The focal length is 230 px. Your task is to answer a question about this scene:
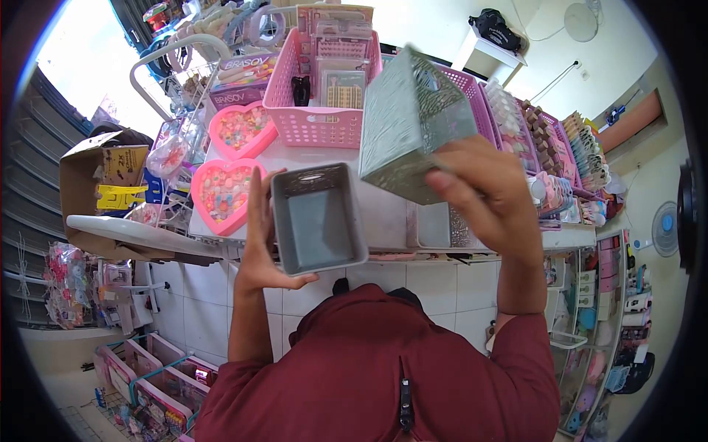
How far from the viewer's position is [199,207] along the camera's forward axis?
1.101 feet

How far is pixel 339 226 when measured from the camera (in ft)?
1.19

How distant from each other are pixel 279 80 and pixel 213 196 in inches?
9.31

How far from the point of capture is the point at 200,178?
35.4 centimetres

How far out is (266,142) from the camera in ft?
1.29

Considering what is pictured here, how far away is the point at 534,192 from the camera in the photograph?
0.29 m

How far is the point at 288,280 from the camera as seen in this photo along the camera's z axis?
0.27 metres

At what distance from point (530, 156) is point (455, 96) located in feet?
1.08

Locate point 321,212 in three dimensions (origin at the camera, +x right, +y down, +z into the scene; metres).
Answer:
(-0.045, -0.005, 0.366)

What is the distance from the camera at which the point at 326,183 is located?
365 millimetres

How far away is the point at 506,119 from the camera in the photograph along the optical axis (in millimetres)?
372

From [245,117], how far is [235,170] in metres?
0.12

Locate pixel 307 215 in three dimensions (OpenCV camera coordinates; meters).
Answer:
(-0.067, 0.000, 0.362)

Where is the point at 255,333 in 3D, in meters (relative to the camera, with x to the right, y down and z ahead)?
(-0.161, 0.202, 0.331)

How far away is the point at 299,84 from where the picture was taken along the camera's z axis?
0.40 m
